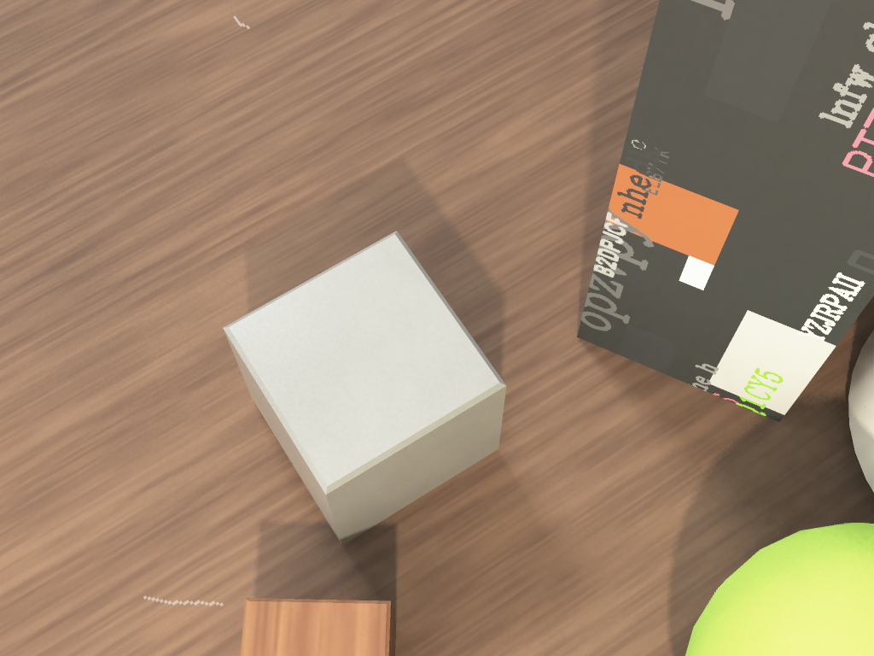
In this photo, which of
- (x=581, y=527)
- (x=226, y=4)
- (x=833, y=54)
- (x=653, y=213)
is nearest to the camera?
(x=833, y=54)

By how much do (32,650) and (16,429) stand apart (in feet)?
0.19

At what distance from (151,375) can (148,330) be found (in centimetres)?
1.3

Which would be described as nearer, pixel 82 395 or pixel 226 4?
pixel 82 395

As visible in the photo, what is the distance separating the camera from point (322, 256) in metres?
0.33

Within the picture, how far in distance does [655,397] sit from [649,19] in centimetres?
12.3

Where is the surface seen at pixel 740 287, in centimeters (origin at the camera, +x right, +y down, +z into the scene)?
(6.6, -0.9, 26.4)

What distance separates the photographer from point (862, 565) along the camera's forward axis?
0.765 ft

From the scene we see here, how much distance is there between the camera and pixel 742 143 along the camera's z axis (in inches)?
8.66

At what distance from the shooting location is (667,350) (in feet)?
1.00

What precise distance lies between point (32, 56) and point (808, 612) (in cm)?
27.0

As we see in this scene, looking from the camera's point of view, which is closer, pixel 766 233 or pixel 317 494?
pixel 766 233

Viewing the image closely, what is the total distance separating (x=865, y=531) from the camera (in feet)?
0.80

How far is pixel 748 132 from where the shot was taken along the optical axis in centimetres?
21.7

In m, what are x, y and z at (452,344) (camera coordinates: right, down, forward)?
(0.004, 0.004, 0.272)

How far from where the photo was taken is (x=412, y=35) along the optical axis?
36.5 centimetres

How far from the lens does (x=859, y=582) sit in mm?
230
